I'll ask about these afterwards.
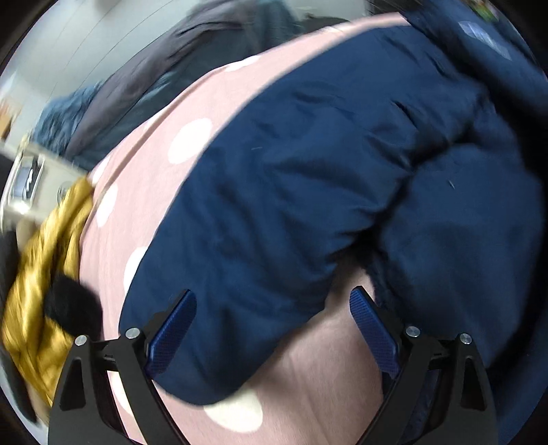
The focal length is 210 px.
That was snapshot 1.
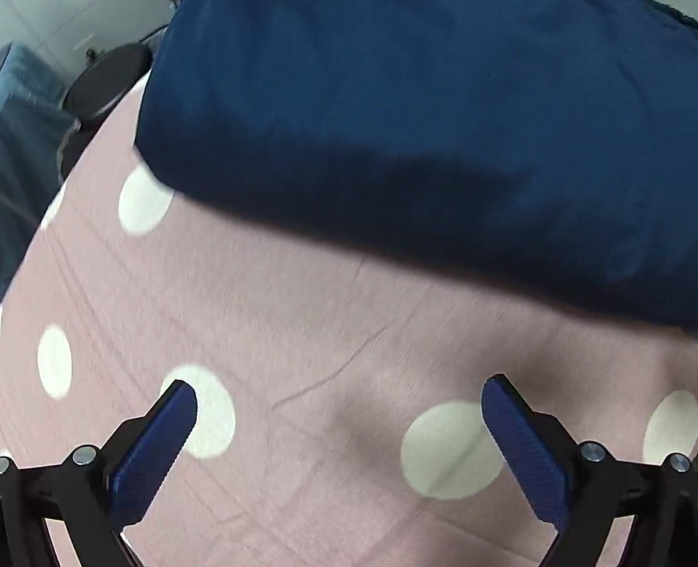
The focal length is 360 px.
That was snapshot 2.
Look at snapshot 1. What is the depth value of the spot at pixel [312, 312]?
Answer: 12.8cm
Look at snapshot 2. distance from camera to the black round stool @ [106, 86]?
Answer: 73.1cm
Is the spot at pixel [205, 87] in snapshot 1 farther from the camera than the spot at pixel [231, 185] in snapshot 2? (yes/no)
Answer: yes
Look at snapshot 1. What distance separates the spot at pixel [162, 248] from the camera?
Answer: 18.2cm
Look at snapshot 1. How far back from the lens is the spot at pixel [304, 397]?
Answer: 11.6cm
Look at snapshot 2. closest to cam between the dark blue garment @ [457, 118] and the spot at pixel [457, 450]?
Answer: the dark blue garment @ [457, 118]
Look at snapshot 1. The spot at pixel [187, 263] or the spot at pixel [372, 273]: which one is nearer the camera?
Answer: the spot at pixel [372, 273]
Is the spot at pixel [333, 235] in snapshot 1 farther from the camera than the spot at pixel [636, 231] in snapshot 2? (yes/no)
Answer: no
